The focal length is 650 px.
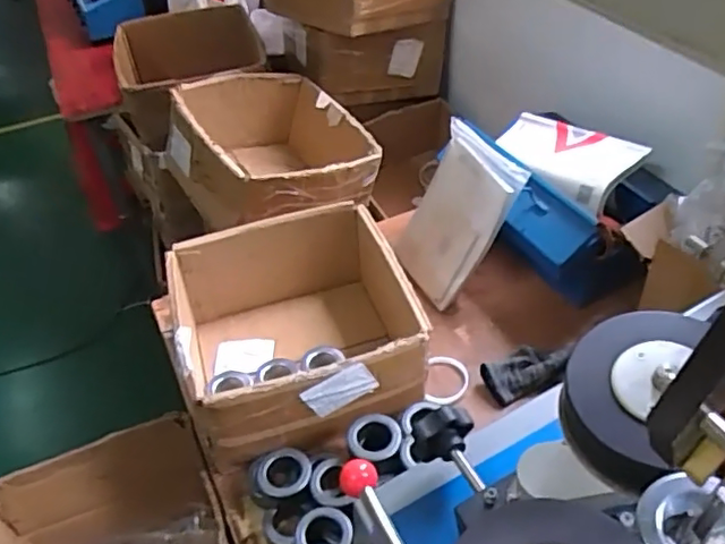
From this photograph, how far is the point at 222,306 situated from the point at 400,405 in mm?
360

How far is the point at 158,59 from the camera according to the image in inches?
56.99

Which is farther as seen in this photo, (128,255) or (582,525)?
(128,255)

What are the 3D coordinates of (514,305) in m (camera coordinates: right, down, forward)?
(0.260, 0.057, 1.102)

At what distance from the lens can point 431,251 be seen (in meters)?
1.12

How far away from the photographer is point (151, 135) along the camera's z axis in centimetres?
141.2

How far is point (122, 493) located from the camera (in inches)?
41.14

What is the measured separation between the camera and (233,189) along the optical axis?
3.655ft

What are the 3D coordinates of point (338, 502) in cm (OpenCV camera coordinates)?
(-3.0, 28.2, 79.8)

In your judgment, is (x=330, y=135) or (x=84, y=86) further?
(x=84, y=86)

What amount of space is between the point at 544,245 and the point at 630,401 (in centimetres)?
58.6

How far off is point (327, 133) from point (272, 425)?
0.69 m

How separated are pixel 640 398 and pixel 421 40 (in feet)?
3.79

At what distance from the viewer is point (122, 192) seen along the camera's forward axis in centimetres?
202.4

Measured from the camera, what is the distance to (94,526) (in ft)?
3.42

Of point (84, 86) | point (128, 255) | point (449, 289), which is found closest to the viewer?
point (449, 289)

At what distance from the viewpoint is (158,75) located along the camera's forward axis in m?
1.44

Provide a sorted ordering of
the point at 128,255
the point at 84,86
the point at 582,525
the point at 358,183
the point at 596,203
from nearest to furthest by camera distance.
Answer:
the point at 582,525 < the point at 596,203 < the point at 358,183 < the point at 84,86 < the point at 128,255

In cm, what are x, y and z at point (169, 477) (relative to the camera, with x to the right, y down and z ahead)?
(-31.4, 33.5, 106.9)

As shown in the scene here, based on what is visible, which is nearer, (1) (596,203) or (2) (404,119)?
(1) (596,203)

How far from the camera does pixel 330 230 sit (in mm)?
1065

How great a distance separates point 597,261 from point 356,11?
66.1cm

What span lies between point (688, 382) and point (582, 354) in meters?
0.14
